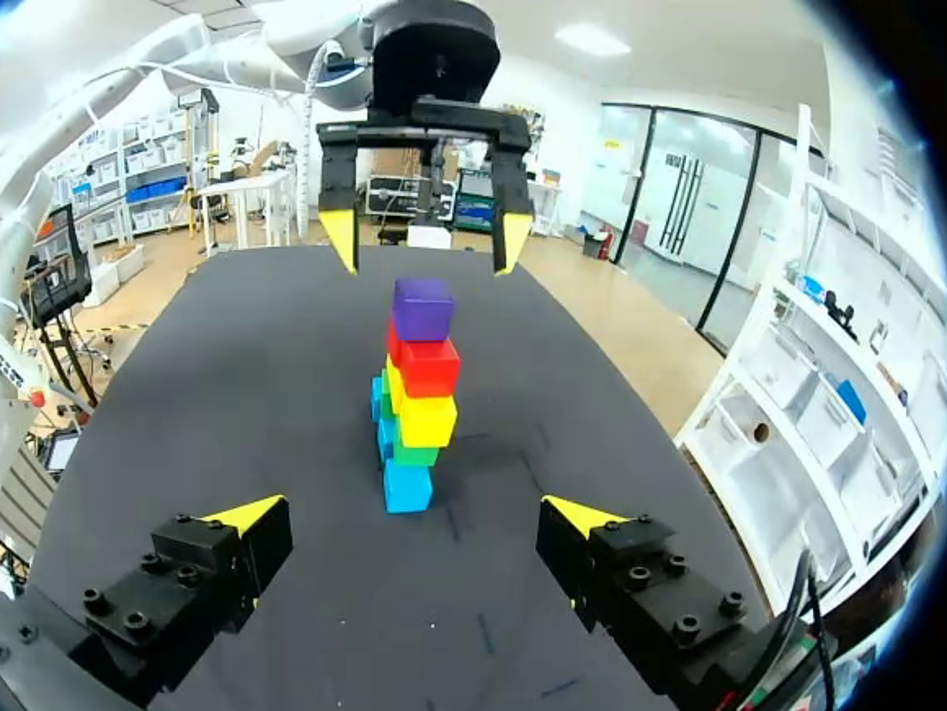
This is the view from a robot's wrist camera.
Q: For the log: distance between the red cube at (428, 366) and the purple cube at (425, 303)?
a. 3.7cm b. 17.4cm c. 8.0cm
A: a
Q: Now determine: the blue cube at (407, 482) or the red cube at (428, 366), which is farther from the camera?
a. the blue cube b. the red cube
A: a
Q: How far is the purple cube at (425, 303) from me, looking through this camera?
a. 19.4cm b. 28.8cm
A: a
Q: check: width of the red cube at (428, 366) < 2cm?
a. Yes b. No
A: b
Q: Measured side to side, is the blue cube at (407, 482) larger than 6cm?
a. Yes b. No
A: b
